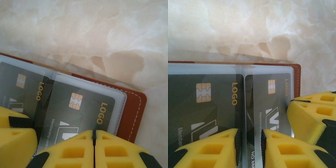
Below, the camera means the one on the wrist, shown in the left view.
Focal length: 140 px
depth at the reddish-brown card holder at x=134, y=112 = 0.090 m
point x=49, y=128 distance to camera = 0.105 m
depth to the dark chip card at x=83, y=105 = 0.097 m
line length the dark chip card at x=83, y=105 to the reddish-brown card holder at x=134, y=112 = 0.035 m
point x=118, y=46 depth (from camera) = 0.101 m
